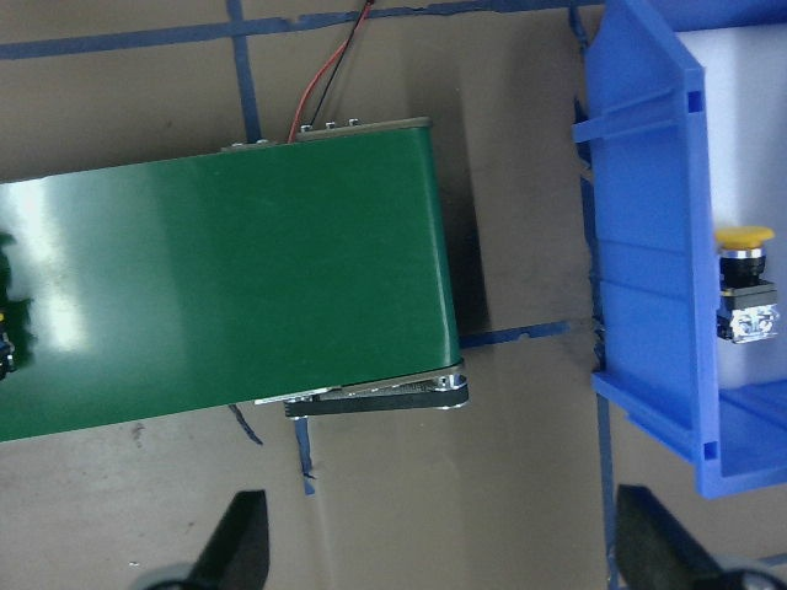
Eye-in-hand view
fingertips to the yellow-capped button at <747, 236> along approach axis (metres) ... 0.246
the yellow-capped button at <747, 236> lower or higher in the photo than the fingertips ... higher
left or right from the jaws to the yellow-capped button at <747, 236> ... right
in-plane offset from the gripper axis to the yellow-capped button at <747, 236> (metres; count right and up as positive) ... [0.231, 0.072]
